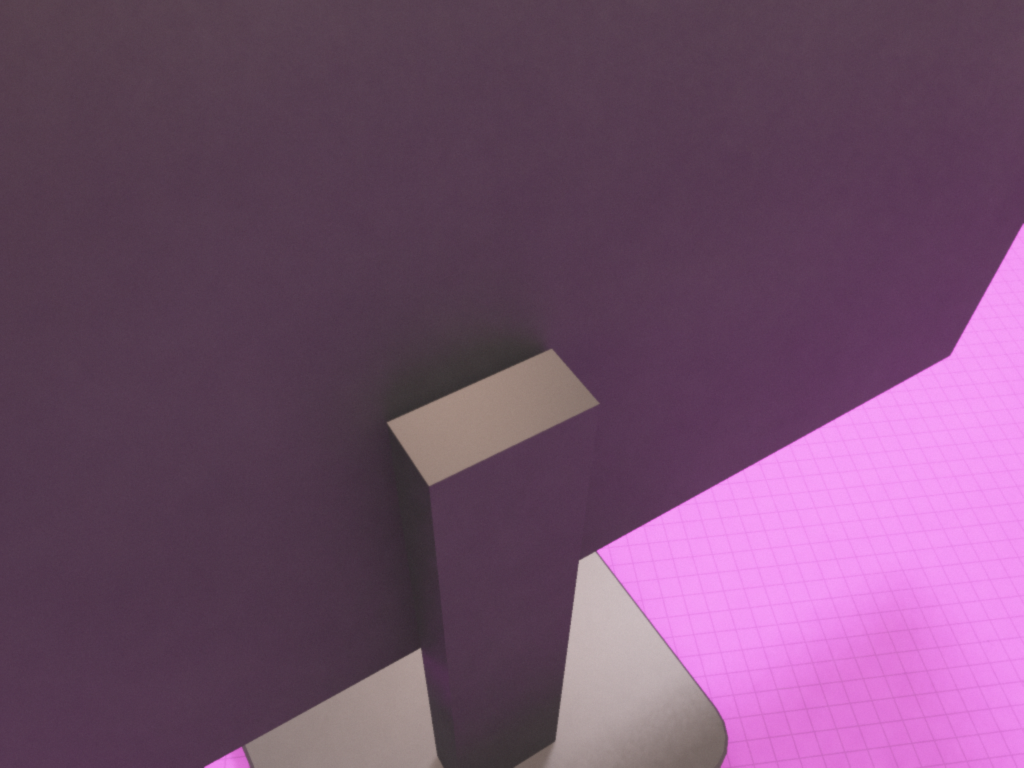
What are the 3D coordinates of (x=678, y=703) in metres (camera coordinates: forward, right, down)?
(0.477, 0.087, 0.168)

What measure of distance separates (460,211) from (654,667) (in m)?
0.346

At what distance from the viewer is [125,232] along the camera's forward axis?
6.84 inches

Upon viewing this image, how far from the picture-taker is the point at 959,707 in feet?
1.600

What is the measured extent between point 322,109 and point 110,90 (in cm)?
4.0

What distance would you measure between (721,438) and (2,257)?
0.960ft

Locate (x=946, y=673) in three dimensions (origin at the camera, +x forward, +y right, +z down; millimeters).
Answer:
(500, 239, 159)

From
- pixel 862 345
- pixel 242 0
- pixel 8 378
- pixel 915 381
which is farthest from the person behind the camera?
pixel 915 381

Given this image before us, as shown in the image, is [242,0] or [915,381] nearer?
[242,0]

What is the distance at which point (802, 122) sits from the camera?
10.54 inches

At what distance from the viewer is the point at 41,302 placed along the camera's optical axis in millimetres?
174

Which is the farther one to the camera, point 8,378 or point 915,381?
point 915,381

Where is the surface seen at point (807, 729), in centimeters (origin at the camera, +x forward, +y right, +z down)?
(47.9, 15.6, 18.2)

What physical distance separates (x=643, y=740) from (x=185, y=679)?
260mm

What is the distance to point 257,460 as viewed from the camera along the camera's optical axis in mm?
238

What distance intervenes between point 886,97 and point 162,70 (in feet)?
0.720

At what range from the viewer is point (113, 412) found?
20.2 cm

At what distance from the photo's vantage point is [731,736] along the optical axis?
476mm

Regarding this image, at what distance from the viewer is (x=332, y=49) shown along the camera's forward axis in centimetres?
17.2

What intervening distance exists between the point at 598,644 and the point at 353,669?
18.8 cm

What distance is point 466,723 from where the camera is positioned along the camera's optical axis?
376 mm

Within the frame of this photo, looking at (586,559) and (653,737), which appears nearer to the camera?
(653,737)

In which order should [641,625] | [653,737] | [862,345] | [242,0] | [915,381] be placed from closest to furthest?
1. [242,0]
2. [862,345]
3. [653,737]
4. [641,625]
5. [915,381]
